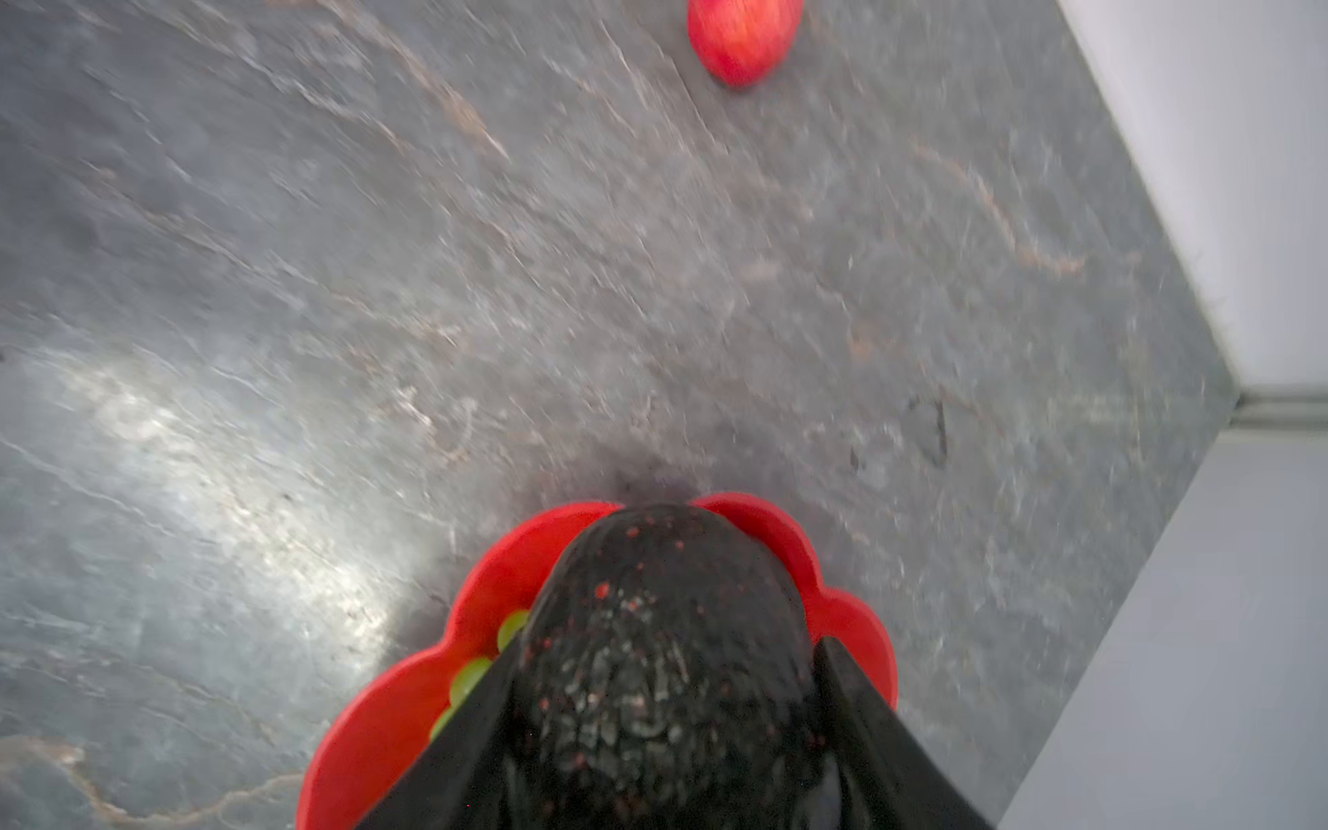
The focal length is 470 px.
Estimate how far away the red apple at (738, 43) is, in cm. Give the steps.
True span ≈ 4.8 cm
Endpoints: (692, 43), (792, 43)
Span in the image = 792 - 692 = 100 px
Depth = focal length · true span / span in the image = 470 · 4.8 / 100 = 22.6 cm
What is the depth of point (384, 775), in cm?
17.4
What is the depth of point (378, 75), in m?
0.203
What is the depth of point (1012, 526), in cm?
32.8
